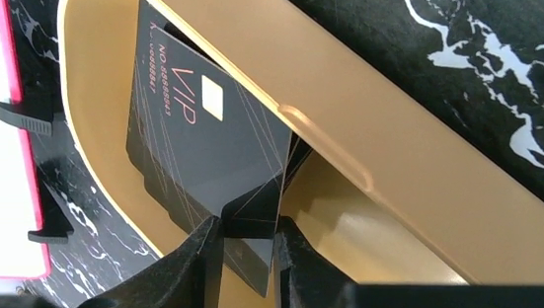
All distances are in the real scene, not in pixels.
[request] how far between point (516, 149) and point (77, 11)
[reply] They're about 13.1 cm apart.
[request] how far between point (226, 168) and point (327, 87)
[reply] They're about 4.9 cm apart.
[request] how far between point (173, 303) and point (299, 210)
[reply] They're about 9.4 cm apart.
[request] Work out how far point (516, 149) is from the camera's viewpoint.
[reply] I'd say 10.6 cm.
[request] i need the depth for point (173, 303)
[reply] Estimated at 7.1 cm.
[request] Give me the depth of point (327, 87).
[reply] 10.0 cm, roughly.
